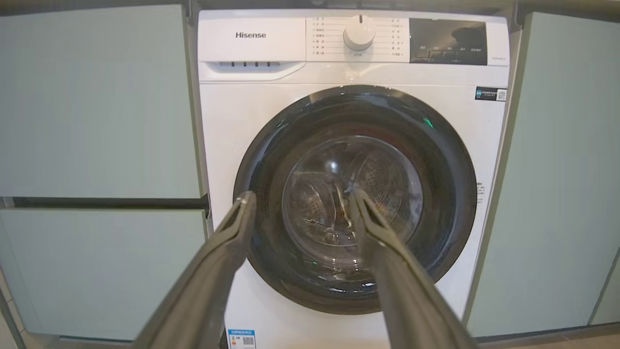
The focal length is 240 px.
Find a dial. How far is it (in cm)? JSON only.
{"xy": [360, 30], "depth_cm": 41.9}
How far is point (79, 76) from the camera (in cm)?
43.0
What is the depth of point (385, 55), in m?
0.443
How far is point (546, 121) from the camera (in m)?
0.489
